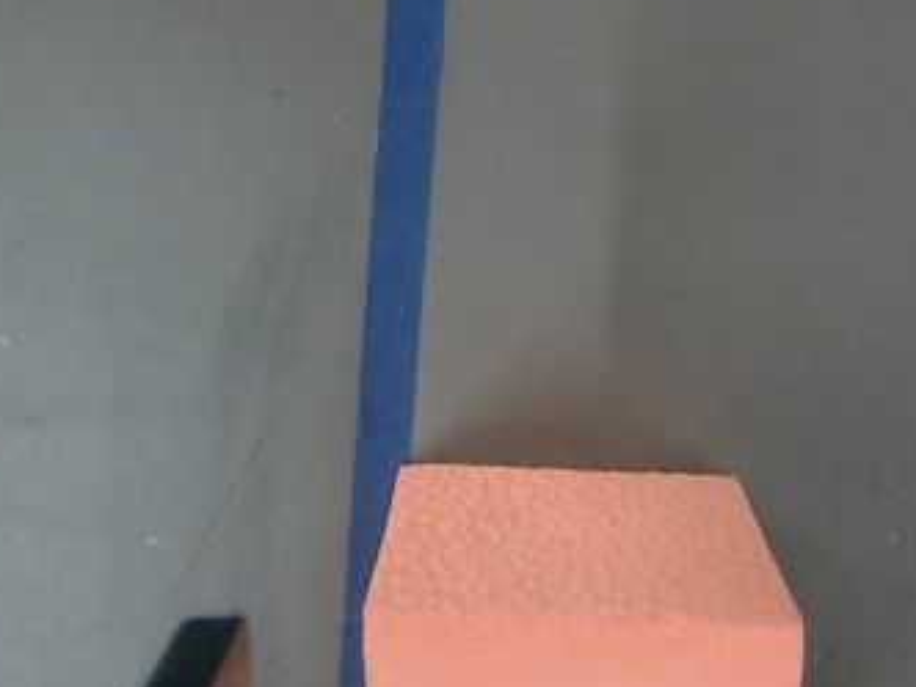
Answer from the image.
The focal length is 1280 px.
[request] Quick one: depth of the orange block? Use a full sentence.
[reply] The camera sees the orange block at a depth of 17.0 cm.
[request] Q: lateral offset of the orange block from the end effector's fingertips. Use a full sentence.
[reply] The left-right offset of the orange block with respect to the end effector is 0.6 cm left.
